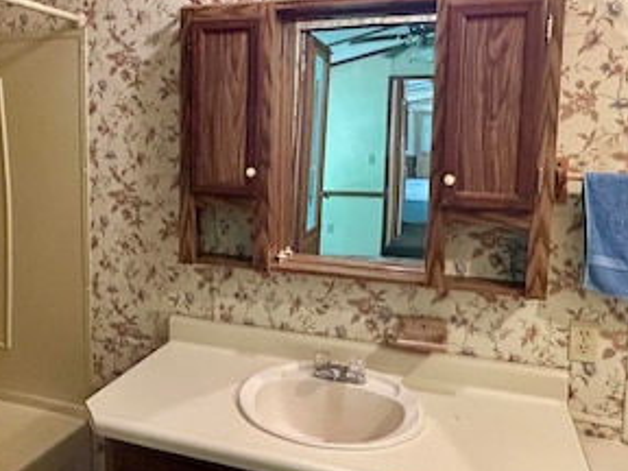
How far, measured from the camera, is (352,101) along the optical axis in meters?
1.72

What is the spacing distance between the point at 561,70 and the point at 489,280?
0.57m

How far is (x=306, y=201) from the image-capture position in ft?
5.86

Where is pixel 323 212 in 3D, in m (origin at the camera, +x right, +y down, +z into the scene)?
(0.02, -0.07, 1.79)

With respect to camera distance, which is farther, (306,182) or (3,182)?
(3,182)

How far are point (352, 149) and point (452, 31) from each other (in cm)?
42

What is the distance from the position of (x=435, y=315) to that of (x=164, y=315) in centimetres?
87

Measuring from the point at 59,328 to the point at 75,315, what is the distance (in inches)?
3.4

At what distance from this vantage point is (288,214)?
1777mm

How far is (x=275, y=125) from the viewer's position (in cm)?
166

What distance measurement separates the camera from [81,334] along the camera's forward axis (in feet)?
6.90

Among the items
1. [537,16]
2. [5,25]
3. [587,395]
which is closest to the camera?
[537,16]

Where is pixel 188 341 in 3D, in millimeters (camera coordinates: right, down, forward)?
(-412, 333, 1953)

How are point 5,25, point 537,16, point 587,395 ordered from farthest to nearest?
point 5,25, point 587,395, point 537,16

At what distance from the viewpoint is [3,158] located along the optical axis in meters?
2.07

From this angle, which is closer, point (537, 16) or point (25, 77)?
point (537, 16)

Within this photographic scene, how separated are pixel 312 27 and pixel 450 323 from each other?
0.92 metres

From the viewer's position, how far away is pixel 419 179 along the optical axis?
1654 millimetres

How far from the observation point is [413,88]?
5.44ft

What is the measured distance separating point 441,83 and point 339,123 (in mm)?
325

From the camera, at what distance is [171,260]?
1.97 meters

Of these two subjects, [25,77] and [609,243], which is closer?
[609,243]

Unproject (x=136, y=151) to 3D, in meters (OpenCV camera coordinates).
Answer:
(-0.59, -0.28, 1.93)
